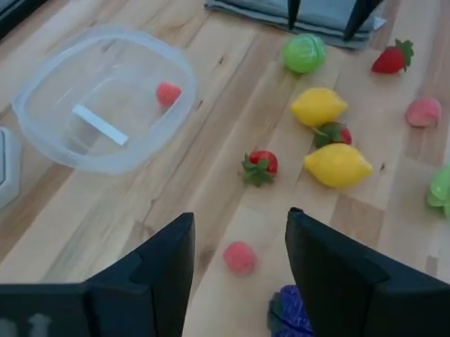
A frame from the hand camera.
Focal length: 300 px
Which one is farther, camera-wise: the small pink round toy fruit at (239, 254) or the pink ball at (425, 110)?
the pink ball
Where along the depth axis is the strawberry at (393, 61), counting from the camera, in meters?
0.37 m
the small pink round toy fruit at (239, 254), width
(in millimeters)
26 mm
